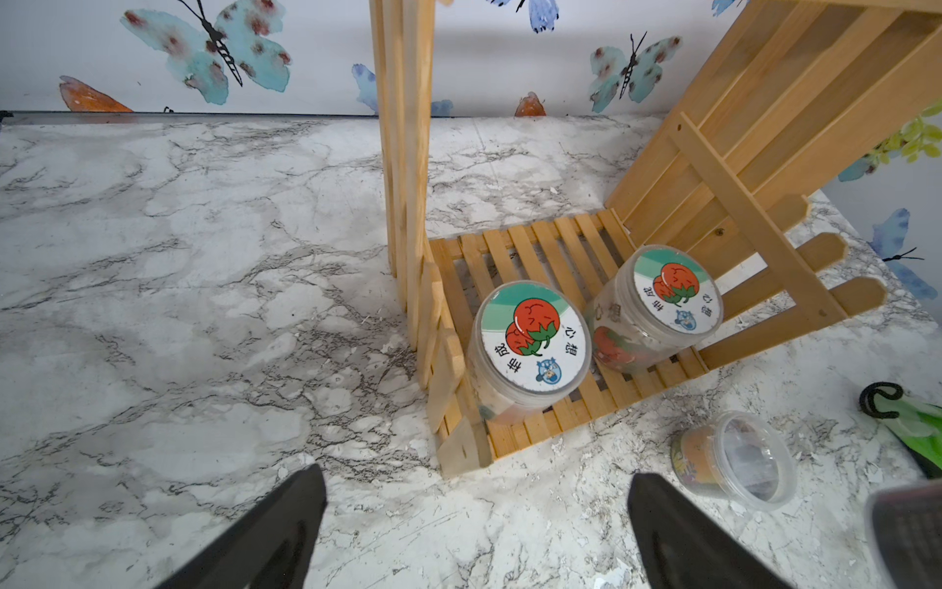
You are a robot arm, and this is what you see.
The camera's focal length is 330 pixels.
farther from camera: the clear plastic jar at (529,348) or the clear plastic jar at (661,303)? Between the clear plastic jar at (529,348) and the clear plastic jar at (661,303), the one lying at greater depth is the clear plastic jar at (661,303).
